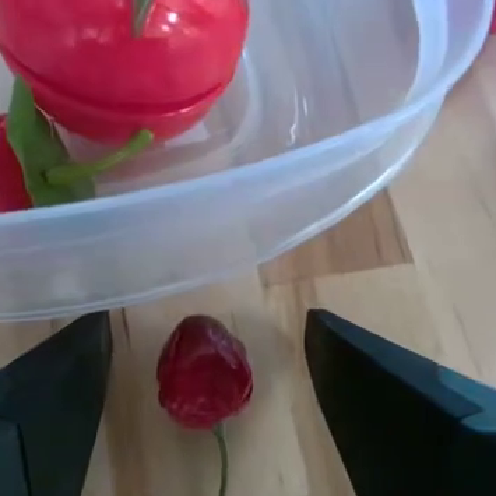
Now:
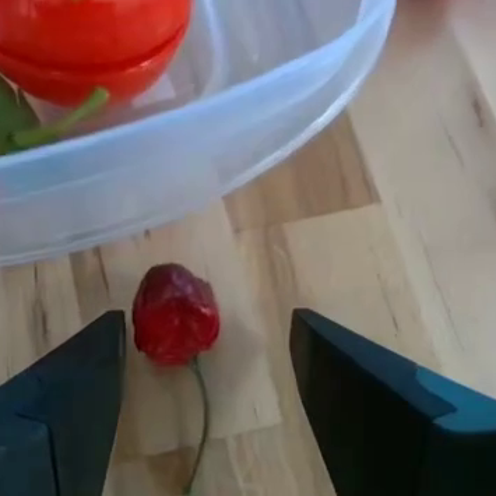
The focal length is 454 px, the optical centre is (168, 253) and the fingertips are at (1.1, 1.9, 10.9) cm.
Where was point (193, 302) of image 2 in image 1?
[224, 362]
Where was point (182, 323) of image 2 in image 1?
[210, 383]
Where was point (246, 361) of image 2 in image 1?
[274, 423]
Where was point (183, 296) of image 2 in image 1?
[214, 355]
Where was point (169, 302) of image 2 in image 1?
[198, 360]
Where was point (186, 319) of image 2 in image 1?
[215, 379]
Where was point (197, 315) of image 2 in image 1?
[228, 376]
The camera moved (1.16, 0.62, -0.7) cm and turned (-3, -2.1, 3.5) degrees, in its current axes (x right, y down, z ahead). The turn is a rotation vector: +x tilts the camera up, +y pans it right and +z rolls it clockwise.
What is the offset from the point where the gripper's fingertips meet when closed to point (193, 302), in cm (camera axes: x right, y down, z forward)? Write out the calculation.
Same point in image 1: (224, 362)
Lens distortion: small
With the camera's turn undone = (224, 362) rotated by (3, 2.1, -3.5) degrees = (246, 334)
Disparity in x = 246 - 193 = 53 px
Pixels from centre = 246 - 168 = 78 px
Depth = (focal length · move right - pixels from centre · move ahead) / disparity = (454 · 1.16 - 78 · (-0.7)) / 53 = (526.64 - (-54.6)) / 53 = 581.24 / 53 = 11.0 cm
Right of the camera = (x - centre x) · depth / focal length = (193 - 168) · 11.0 / 454 = 0.6 cm
Down from the camera = (y - centre y) · depth / focal length = (302 - 253) · 11.0 / 454 = 1.2 cm
Offset = (right, down, depth) - fingertips = (0.6, 1.2, 11.0) - (1.1, 1.9, 10.9) = (-0.5, -0.7, 0.1) cm
Between the fingers? yes
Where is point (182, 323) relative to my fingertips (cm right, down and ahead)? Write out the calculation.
Same point in image 1: (210, 383)
Lens distortion: small
With the camera's turn undone = (210, 383) rotated by (3, 2.1, -3.5) degrees = (233, 355)
Disparity in x = 233 - 182 = 51 px
Pixels from centre = 233 - 168 = 65 px
Depth = (focal length · move right - pixels from centre · move ahead) / disparity = (454 · 1.16 - 65 · (-0.7)) / 51 = (526.64 - (-45.5)) / 51 = 572.14 / 51 = 11.2 cm
Right of the camera = (x - centre x) · depth / focal length = (182 - 168) · 11.2 / 454 = 0.3 cm
Down from the camera = (y - centre y) · depth / focal length = (323 - 253) · 11.2 / 454 = 1.7 cm
Offset = (right, down, depth) - fingertips = (0.3, 1.7, 11.2) - (1.1, 1.9, 10.9) = (-0.8, -0.2, 0.3) cm
Between the fingers? yes
